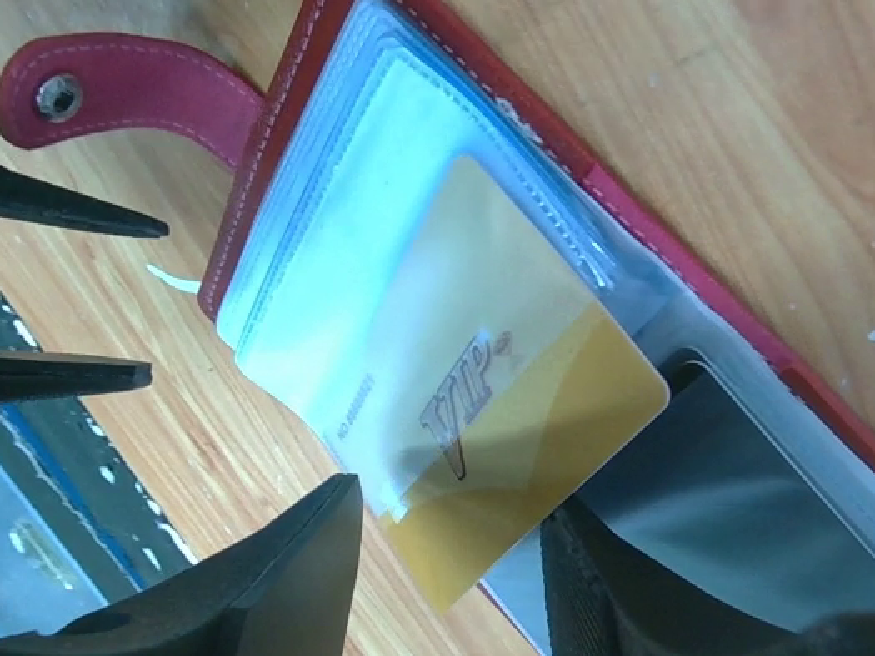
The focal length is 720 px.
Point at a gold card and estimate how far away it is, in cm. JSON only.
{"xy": [512, 387], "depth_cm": 12.5}
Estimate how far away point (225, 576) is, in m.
0.090
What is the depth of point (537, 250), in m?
0.114
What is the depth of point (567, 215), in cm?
11.1
